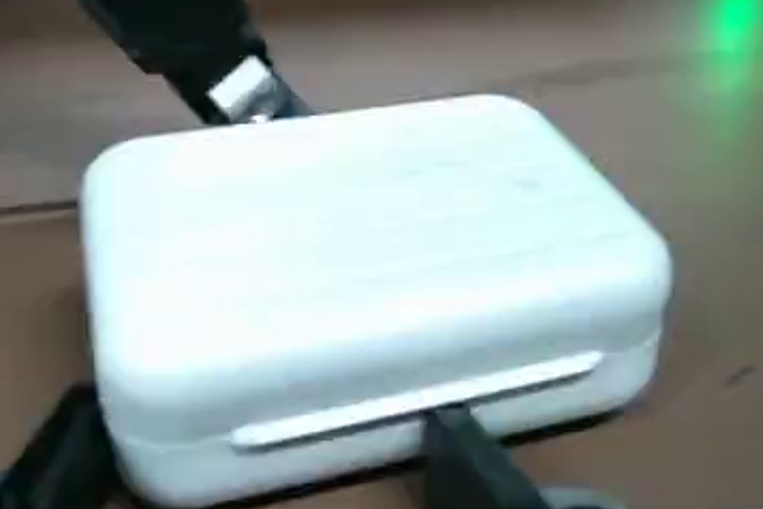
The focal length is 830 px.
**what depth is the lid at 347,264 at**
5.9 inches.

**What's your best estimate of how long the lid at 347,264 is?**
4.2 inches.

